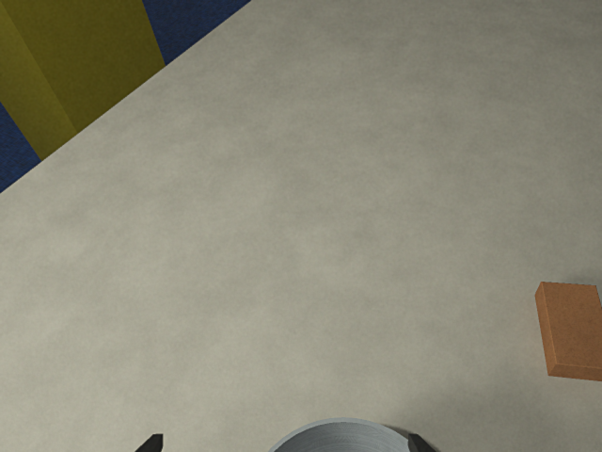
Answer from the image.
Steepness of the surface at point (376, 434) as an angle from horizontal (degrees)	87
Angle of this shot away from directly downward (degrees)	41
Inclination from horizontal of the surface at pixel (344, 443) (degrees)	74
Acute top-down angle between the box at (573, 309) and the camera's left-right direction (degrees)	80
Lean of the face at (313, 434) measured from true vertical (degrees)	4
